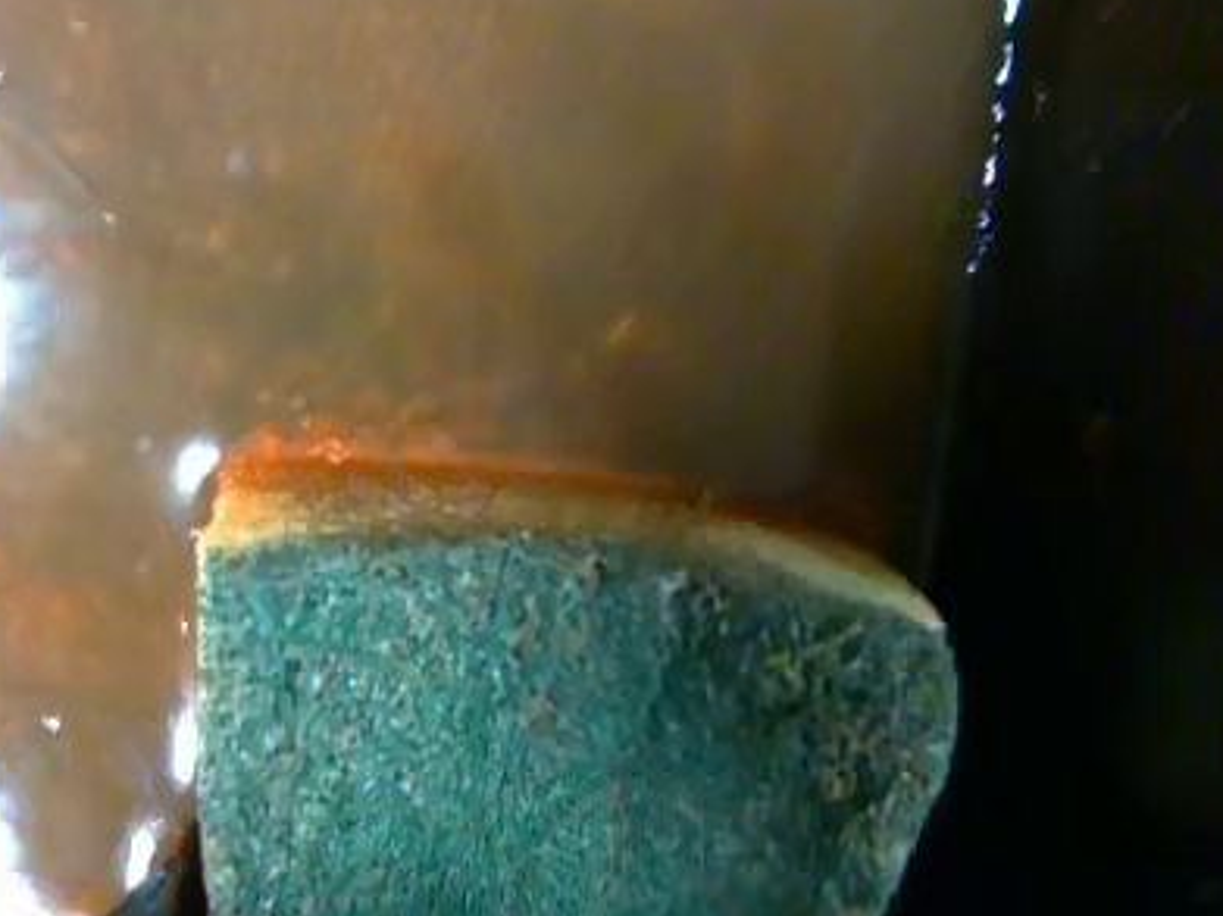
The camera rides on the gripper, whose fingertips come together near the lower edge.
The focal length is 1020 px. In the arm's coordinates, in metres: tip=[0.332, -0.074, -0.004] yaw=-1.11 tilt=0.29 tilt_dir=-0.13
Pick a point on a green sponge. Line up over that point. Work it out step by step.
Green sponge: pixel (539, 789)
Going straight down, the gripper lands at: (501, 895)
Gap right in the picture ~ 0.000 m
Gap up in the picture ~ 0.020 m
Picture right, in the arm's axes = (cos(yaw), sin(yaw)) = (cos(-1.11), sin(-1.11)) = (0.445, -0.896)
Picture up, in the arm's axes = (-sin(yaw), cos(yaw)) = (0.896, 0.445)
Move = gap right * picture right + gap up * picture up = 0.000 * (0.445, -0.896) + 0.020 * (0.896, 0.445) = (0.018, 0.009) m
Target = tip + move = (0.332, -0.074) + (0.018, 0.009) = (0.350, -0.065) m
Distance to move = sqrt(0.018**2 + 0.009**2) = 0.02012 m
Lined up to begin with (within 0.02 m)? 0.02012 >= 0.02, so no
